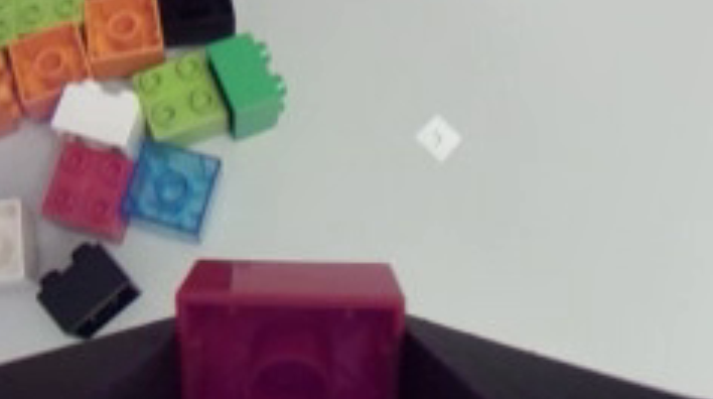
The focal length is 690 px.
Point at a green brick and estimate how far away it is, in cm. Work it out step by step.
Pixel: (182, 104)
Edges: (167, 60), (194, 141)
Span in the image = √((194 - 167)² + (141 - 60)²) = 85 px
Actual span ≈ 3.5 cm
Distance from the camera = focal length × actual span / span in the image = 690 × 3.5 / 85 = 28.4 cm
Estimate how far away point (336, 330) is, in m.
0.089
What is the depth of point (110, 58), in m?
0.275
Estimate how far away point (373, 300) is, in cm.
8.9
